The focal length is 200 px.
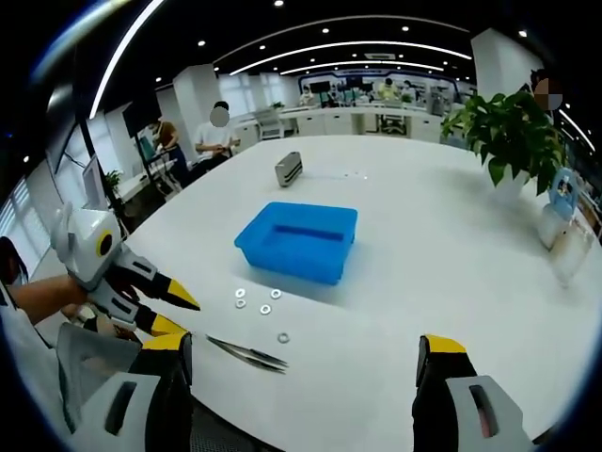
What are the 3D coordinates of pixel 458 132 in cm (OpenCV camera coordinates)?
(279.2, -192.1, 237.7)

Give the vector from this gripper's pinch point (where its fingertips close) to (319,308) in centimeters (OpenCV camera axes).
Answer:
(1.7, 3.0, 12.7)

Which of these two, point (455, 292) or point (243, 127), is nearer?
point (455, 292)

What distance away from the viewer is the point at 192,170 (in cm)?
188.8

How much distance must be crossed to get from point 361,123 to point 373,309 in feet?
9.911

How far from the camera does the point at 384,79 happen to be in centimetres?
349.1

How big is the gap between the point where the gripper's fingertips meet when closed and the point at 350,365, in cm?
11.1

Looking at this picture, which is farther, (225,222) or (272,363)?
(225,222)

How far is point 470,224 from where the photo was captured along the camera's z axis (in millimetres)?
312

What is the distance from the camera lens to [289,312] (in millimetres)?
254

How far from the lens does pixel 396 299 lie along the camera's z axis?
239 millimetres

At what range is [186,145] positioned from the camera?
9.990 ft

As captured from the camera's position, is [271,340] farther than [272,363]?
Yes

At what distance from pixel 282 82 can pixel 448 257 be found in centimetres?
629.4

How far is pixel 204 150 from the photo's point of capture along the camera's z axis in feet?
6.015

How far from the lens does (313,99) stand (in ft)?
12.158

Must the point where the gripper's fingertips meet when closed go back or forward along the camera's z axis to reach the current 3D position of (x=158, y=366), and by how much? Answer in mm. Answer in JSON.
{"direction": "back", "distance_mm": 74}

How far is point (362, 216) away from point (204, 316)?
34.2 cm

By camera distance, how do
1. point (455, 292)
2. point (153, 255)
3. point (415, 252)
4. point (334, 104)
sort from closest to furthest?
point (455, 292), point (415, 252), point (153, 255), point (334, 104)

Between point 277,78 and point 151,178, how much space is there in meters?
4.925

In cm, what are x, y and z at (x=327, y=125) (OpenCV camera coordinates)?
(30.5, -143.3, 222.2)

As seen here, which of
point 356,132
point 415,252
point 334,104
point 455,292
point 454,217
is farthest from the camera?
point 334,104

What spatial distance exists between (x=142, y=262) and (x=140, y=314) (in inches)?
2.51

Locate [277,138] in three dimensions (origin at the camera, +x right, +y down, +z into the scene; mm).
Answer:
(-364, -1360, 2454)

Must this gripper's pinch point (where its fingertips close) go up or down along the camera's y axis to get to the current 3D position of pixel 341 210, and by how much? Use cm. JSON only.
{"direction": "up", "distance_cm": 10.8}

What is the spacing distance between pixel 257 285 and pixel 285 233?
0.402ft

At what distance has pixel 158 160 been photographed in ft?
5.289
